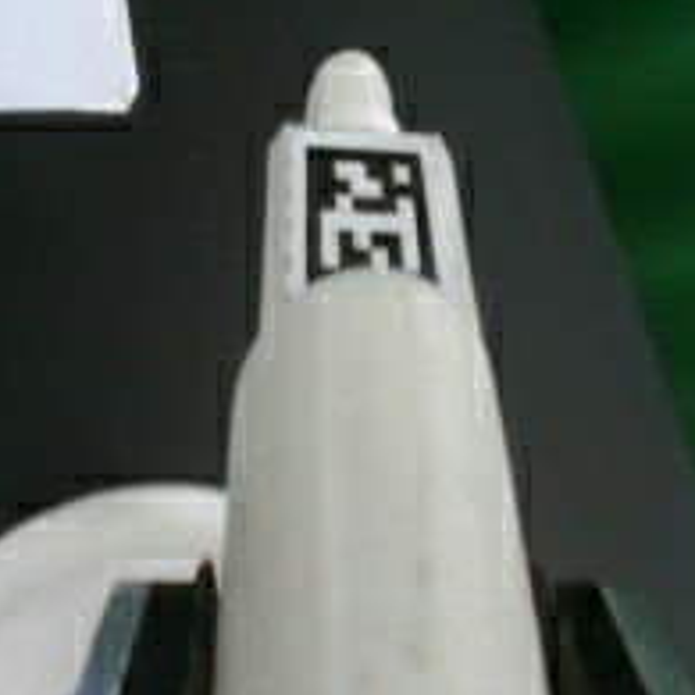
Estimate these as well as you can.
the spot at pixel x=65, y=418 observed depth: 166 millimeters
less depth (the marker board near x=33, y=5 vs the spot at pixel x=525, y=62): the marker board near x=33, y=5
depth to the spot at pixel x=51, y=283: 175 millimeters
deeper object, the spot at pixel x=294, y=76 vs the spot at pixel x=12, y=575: the spot at pixel x=294, y=76
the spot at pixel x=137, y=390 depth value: 177 millimeters
